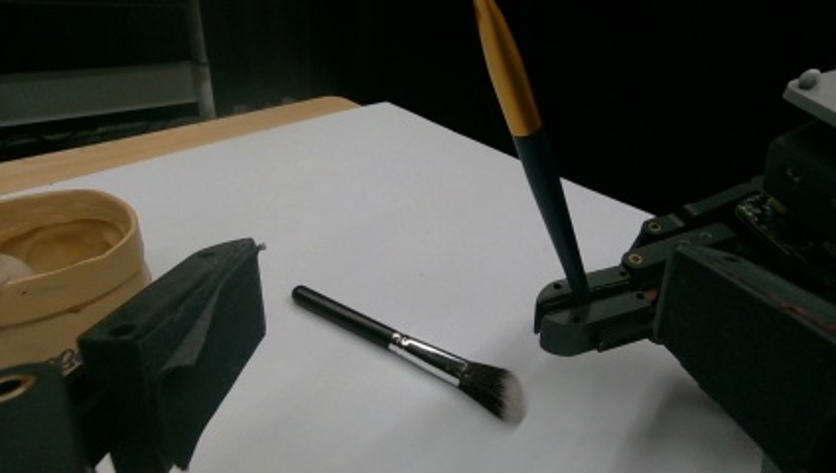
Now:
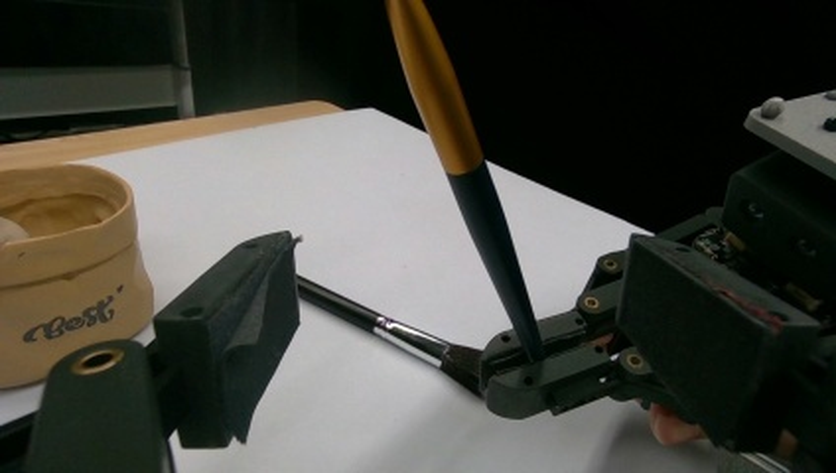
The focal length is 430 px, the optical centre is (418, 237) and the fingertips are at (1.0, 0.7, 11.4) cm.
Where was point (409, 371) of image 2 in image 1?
[425, 390]
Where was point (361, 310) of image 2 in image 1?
[375, 326]
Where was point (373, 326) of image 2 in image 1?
[388, 342]
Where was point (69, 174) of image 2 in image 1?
[75, 200]
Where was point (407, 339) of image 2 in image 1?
[423, 357]
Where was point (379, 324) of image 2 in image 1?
[394, 340]
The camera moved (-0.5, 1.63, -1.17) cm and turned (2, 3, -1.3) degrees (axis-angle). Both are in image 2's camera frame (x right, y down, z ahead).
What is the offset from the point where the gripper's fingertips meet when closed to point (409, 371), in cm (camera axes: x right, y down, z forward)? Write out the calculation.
Same point in image 1: (425, 390)
Lens distortion: small
With the camera's turn undone = (425, 390) rotated by (-2, -3, 1.3) degrees = (399, 407)
Shift in y = 407 - 371 = 36 px
Pixels from centre = 407 - 237 = 170 px
Depth = (focal length · move down - pixels from centre · move ahead) / shift = (430 · 1.63 - 170 · (-1.17)) / 36 = (700.9 - (-198.9)) / 36 = 899.8 / 36 = 25.0 cm
Right of the camera = (x - centre x) · depth / focal length = (409 - 418) · 25.0 / 430 = -0.5 cm
Down from the camera = (y - centre y) · depth / focal length = (371 - 237) · 25.0 / 430 = 7.8 cm
From the fingertips = (right, down, depth) - fingertips = (-0.5, 7.8, 25.0) - (1.0, 0.7, 11.4) = (-1.5, 7.1, 13.6) cm
If I closed now, would that point be between the fingertips? no
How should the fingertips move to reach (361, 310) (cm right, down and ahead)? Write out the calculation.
Same point in image 1: (375, 326)
Lens distortion: small
With the camera's turn undone = (375, 326) rotated by (-2, -3, 1.3) degrees = (349, 341)
Shift in y = 341 - 310 = 31 px
Pixels from centre = 341 - 237 = 104 px
Depth = (focal length · move down - pixels from centre · move ahead) / shift = (430 · 1.63 - 104 · (-1.17)) / 31 = (700.9 - (-121.68)) / 31 = 822.58 / 31 = 26.5 cm
Right of the camera = (x - centre x) · depth / focal length = (361 - 418) · 26.5 / 430 = -3.5 cm
Down from the camera = (y - centre y) · depth / focal length = (310 - 237) · 26.5 / 430 = 4.5 cm
From the fingertips = (right, down, depth) - fingertips = (-3.5, 4.5, 26.5) - (1.0, 0.7, 11.4) = (-4.5, 3.8, 15.1) cm
If I closed now, would that point be between the fingertips? no
